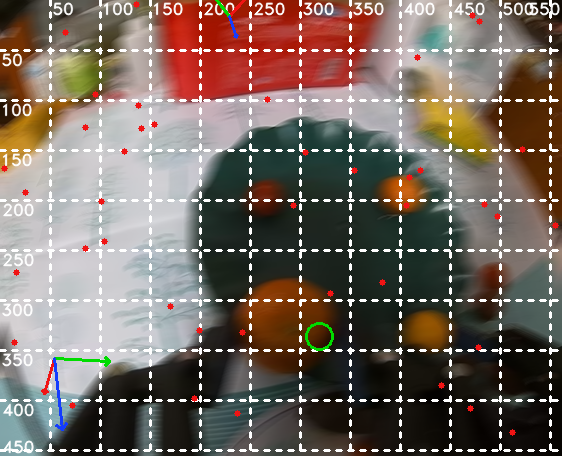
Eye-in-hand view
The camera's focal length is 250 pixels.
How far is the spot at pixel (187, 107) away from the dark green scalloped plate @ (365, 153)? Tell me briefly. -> Estimated: 228 mm.
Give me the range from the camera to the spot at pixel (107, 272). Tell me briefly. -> About 162 mm from the camera.
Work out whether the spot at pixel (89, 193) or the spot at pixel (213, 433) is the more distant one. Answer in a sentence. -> The spot at pixel (89, 193) is more distant.
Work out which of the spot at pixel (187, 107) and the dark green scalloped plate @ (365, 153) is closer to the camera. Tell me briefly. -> The dark green scalloped plate @ (365, 153), I think.
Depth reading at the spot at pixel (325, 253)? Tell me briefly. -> Approximately 185 mm.
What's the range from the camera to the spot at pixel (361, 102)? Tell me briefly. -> Close to 323 mm.
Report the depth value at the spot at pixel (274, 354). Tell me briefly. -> Looks like 89 mm.
